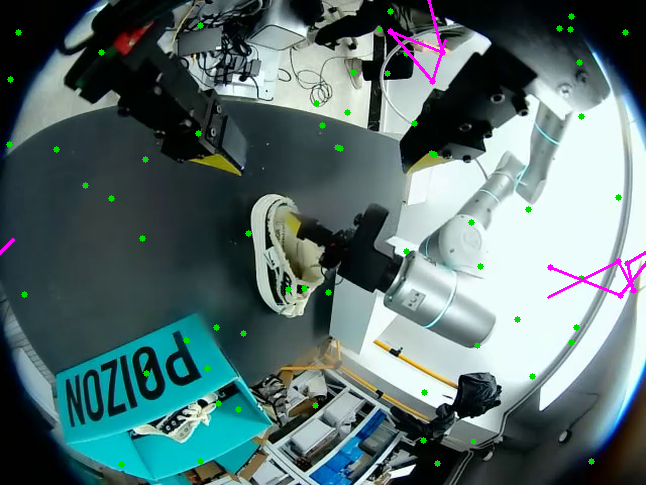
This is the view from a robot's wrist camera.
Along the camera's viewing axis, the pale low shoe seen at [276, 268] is 13.9 inches out.
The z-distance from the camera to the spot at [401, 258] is 11.4 inches.
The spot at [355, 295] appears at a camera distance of 22.8 inches.
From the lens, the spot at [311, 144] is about 15.0 inches away.
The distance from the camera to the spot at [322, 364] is 86.6 inches.
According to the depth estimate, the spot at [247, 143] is 11.4 inches from the camera.
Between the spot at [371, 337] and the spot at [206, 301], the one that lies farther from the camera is the spot at [371, 337].
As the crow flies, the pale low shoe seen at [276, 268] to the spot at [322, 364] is 90.4 inches.
